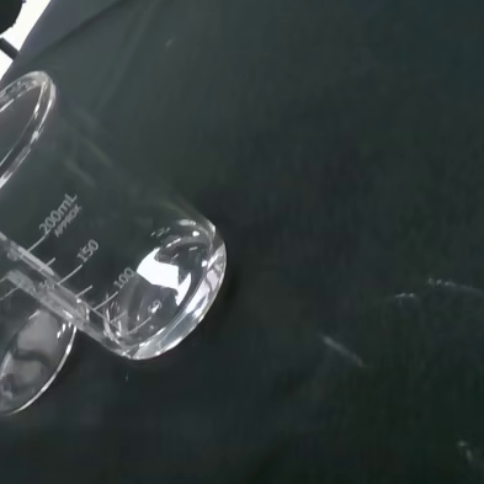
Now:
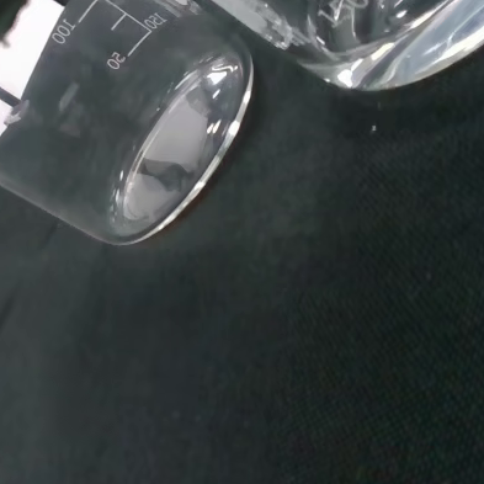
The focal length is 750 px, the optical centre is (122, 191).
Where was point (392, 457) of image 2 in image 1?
out of view
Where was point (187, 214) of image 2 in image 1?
[38, 404]
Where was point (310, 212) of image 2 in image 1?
[99, 416]
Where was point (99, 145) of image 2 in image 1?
out of view
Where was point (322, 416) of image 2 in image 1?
out of view
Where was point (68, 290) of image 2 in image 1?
out of view
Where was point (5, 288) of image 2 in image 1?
out of view
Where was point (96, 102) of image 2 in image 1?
out of view
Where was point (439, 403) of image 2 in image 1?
out of view
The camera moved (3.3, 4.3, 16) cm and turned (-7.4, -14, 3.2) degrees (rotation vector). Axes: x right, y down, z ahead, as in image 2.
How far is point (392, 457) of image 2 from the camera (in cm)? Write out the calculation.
Same point in image 1: out of view, so can't triangulate
Depth ≈ 8.8 cm
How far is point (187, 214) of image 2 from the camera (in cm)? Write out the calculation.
Same point in image 1: (38, 404)
Lens distortion: small
Corrected for the turn = (38, 404) rotated by (7.4, 14, -3.2) degrees = (231, 302)
Parallax in y = 302 - 214 = 88 px
Pixels from centre = 302 - 191 = 111 px
Depth = (focal length × move down - pixels from centre × move ahead) / parallax = (750 × 4.3 - 111 × 16) / 88 = (3225 - 1776) / 88 = 1449 / 88 = 16.5 cm
